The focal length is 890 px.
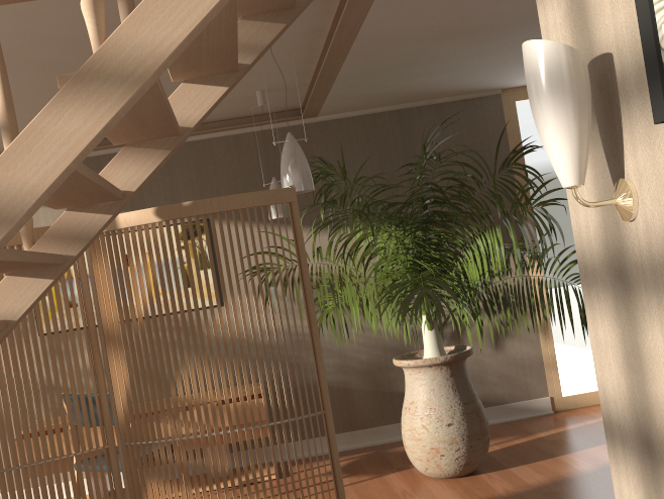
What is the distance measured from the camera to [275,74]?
5178mm

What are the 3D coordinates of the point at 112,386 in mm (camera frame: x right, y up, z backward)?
(-759, -472, -3056)

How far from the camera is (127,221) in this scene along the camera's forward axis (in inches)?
118

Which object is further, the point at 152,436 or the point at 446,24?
the point at 446,24

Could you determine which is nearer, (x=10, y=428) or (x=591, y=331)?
(x=591, y=331)

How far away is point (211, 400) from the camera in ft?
9.74

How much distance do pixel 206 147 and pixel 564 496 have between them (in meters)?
3.42

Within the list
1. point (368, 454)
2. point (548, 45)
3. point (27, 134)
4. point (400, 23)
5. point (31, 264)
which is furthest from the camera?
point (368, 454)

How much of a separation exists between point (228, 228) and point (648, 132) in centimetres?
168

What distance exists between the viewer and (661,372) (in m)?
1.65

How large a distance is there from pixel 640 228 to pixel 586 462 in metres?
3.81

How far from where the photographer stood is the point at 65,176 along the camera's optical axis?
6.22 feet

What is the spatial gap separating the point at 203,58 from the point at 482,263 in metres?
2.84

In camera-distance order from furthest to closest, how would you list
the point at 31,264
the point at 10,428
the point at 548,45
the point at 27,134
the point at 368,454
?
the point at 368,454 > the point at 10,428 > the point at 31,264 > the point at 27,134 > the point at 548,45

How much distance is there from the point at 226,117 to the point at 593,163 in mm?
4744

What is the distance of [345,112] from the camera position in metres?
6.48

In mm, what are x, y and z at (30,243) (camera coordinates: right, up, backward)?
(-942, 17, -2768)

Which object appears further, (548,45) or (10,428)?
(10,428)

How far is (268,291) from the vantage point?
301 centimetres

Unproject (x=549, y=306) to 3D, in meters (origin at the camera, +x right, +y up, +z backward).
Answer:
(1.26, -0.33, -5.24)

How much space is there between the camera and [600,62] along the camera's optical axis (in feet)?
5.58

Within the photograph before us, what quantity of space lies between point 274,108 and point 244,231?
11.2ft

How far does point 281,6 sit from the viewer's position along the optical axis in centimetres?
280
